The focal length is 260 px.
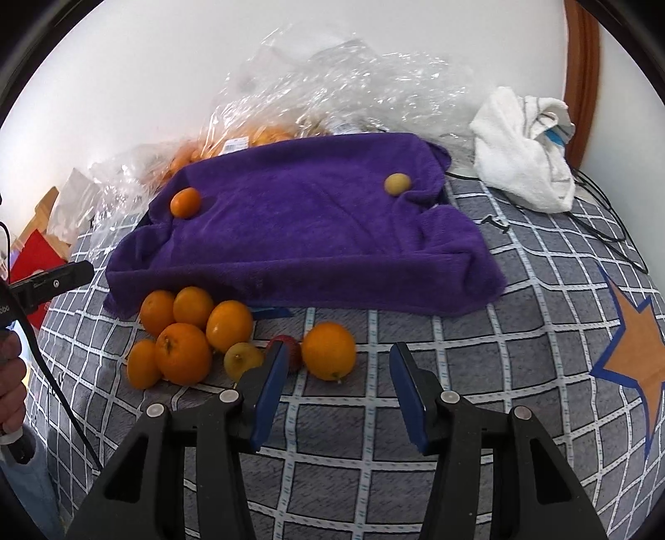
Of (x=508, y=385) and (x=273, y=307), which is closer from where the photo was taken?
(x=508, y=385)

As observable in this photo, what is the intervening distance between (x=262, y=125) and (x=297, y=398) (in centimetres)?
39.9

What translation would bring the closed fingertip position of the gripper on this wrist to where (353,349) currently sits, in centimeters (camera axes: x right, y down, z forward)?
(0.7, 0.0, 0.9)

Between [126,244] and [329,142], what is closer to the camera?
[126,244]

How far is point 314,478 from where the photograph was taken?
0.356 feet

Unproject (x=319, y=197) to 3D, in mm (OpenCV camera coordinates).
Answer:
(-18, -86, 248)

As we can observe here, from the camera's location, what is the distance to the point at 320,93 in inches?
12.53

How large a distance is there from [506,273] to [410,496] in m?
0.168

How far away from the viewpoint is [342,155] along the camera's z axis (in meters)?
0.281

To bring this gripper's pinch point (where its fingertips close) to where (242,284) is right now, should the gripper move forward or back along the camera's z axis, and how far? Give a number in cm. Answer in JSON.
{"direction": "forward", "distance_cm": 3.8}

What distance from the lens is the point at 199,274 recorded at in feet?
0.544

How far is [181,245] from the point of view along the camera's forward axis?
23.5 cm

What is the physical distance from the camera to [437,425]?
0.220ft

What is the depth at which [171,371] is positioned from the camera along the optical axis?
130 millimetres

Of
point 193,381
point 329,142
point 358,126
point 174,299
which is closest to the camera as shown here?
point 193,381

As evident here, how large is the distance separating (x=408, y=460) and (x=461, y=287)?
0.353 feet

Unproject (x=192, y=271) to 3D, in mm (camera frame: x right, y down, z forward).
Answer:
(-107, -8, 167)

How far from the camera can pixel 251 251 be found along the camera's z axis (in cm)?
21.4

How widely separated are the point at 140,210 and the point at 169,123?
0.235 metres

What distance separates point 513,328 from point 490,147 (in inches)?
8.11

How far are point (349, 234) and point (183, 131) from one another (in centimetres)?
46.9

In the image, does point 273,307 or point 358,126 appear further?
point 358,126

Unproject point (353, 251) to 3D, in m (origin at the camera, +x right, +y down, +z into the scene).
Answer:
(0.012, -0.025, 0.199)

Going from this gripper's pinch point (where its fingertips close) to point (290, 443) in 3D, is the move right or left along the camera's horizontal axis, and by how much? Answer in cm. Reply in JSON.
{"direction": "left", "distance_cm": 2.8}

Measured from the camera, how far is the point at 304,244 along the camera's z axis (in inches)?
8.30

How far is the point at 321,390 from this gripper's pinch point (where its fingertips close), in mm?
30

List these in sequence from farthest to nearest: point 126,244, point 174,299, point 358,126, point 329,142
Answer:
point 358,126 → point 329,142 → point 126,244 → point 174,299
